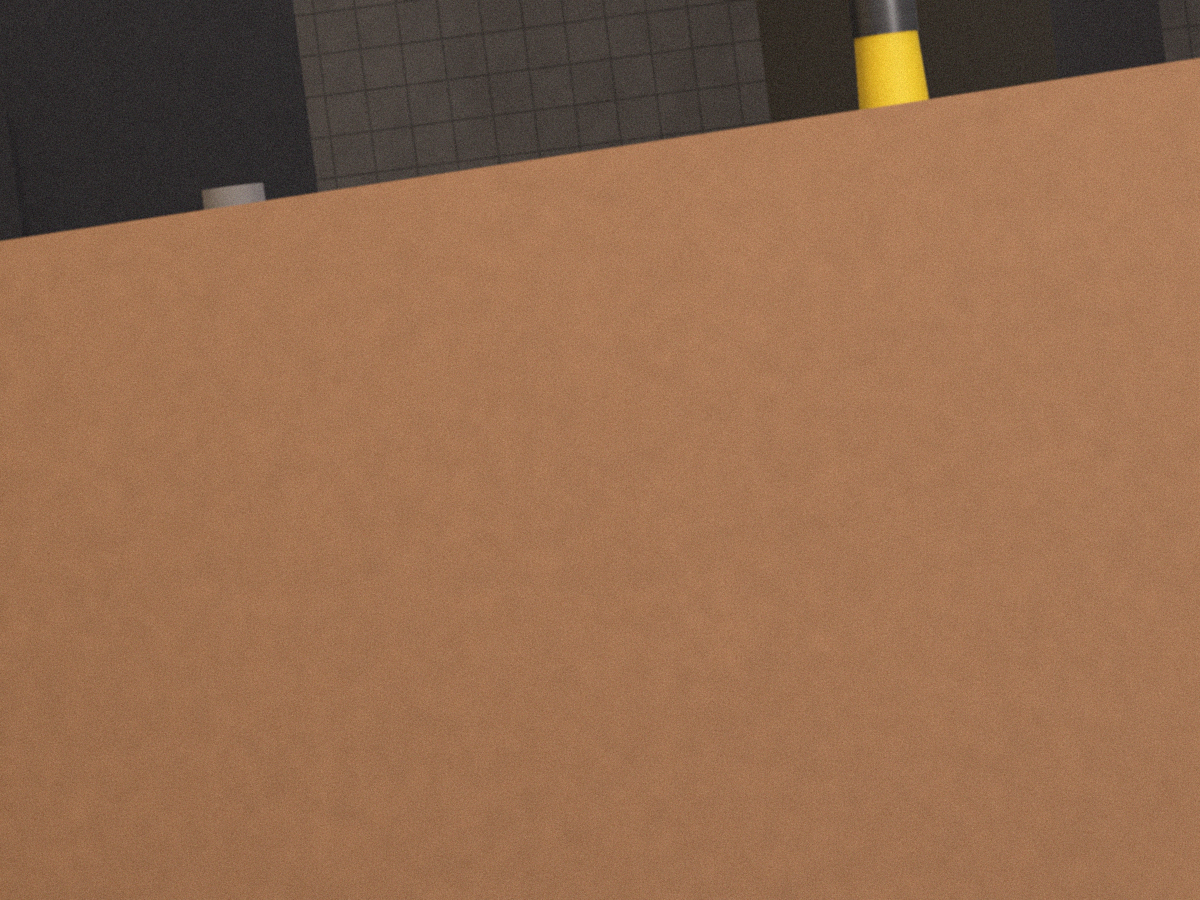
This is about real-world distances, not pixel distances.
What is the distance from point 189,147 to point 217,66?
0.059 m

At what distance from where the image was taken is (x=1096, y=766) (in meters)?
1.014

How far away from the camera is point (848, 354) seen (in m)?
1.057

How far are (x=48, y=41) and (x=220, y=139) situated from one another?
14.6 cm

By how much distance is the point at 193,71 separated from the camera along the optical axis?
2079 mm

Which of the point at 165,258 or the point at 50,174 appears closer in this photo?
the point at 165,258

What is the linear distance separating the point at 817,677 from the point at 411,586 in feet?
0.604

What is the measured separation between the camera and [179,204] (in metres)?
2.063

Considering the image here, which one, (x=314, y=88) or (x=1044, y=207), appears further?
(x=314, y=88)

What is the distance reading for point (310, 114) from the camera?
4352 mm

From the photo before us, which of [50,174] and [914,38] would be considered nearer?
[914,38]

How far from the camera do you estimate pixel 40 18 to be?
198.4 centimetres

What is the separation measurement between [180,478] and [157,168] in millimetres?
795

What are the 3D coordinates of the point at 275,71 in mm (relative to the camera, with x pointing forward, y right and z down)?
(2135, -203, -237)

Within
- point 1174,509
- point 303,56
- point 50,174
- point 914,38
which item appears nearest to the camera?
point 1174,509

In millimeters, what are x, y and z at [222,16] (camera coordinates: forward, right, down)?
(2102, -233, -267)

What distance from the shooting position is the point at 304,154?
2.151 meters

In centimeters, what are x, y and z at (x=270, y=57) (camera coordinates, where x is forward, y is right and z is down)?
(213.3, -20.6, -24.6)

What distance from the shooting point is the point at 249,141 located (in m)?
2.113

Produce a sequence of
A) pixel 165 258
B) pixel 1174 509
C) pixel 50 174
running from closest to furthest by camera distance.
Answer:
pixel 1174 509 → pixel 165 258 → pixel 50 174

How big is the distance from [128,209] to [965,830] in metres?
1.087

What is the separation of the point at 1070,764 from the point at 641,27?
338.5 cm

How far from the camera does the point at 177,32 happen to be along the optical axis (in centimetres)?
207.0
